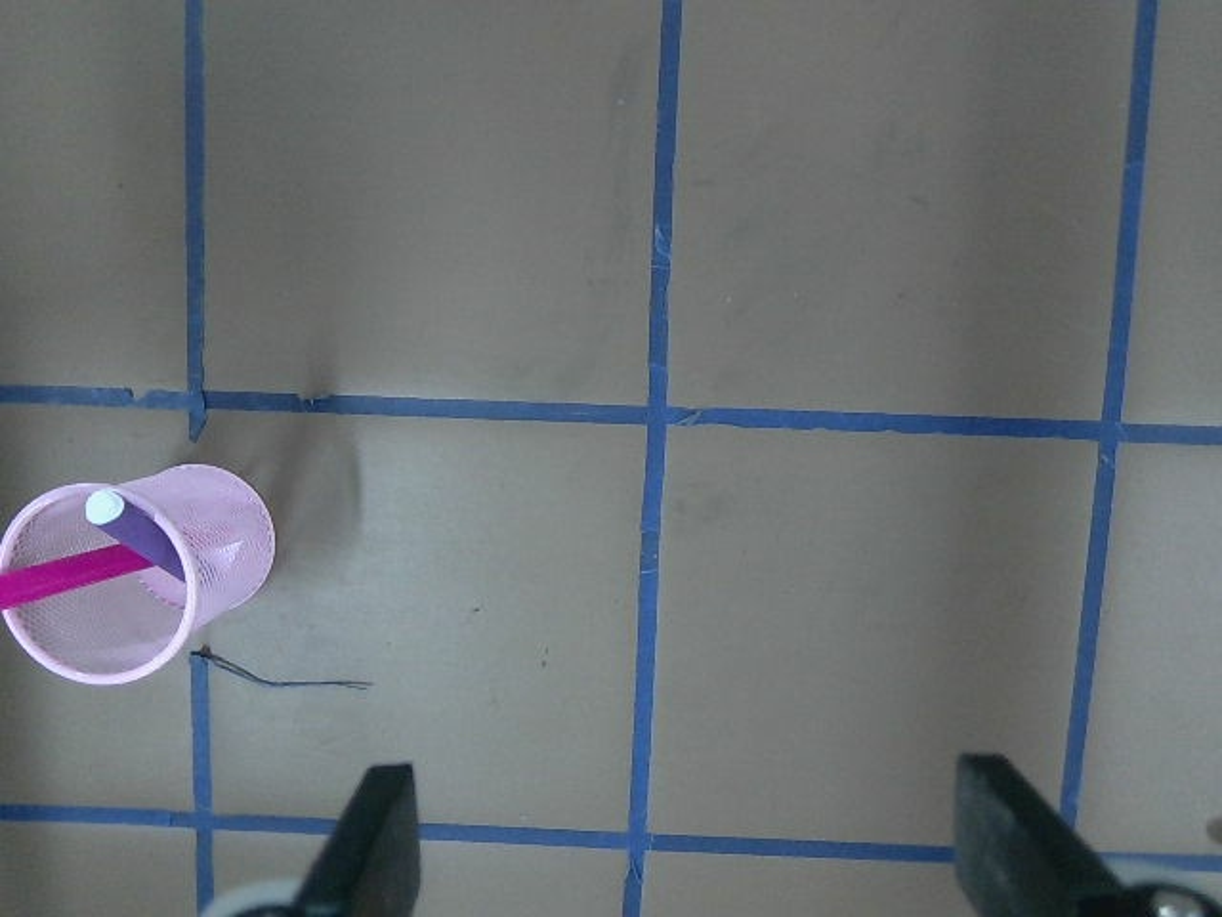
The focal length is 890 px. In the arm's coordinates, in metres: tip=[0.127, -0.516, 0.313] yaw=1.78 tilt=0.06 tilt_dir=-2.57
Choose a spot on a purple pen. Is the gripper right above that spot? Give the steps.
Purple pen: pixel (107, 511)
Going straight down, the gripper lands at: (652, 534)
Error right in the picture ≈ -0.225 m
Error up in the picture ≈ 0.030 m
Picture right, in the arm's axes = (cos(yaw), sin(yaw)) = (cos(1.78), sin(1.78)) = (-0.208, 0.978)
Picture up, in the arm's axes = (-sin(yaw), cos(yaw)) = (-0.978, -0.208)
Move = error right * picture right + error up * picture up = -0.225 * (-0.208, 0.978) + 0.030 * (-0.978, -0.208) = (0.017, -0.226) m
Target = tip + move = (0.127, -0.516) + (0.017, -0.226) = (0.144, -0.742) m
Distance to move = sqrt(0.017^2 + (-0.226)^2) = 0.227 m
Lined up (within 0.02 m)? 0.227 >= 0.02, so no
